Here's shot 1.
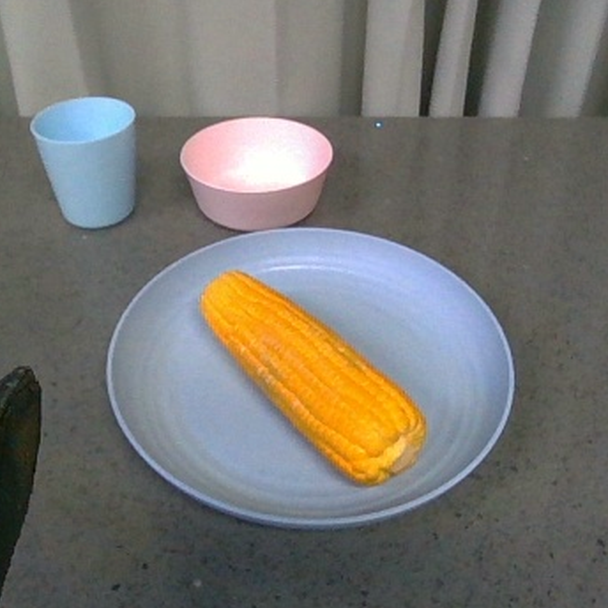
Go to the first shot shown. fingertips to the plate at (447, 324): 34.3 centimetres
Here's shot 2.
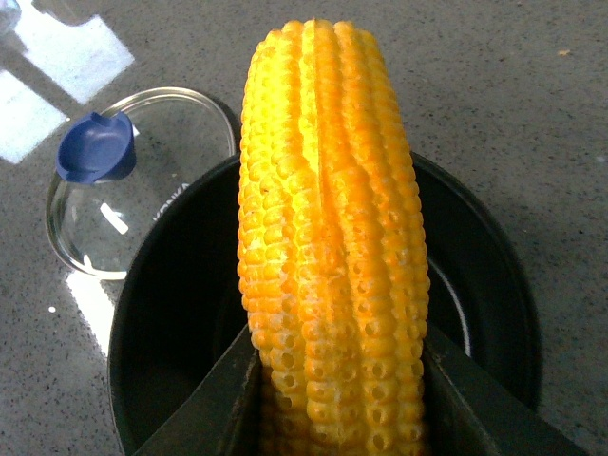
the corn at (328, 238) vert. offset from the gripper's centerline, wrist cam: 3.1 centimetres up
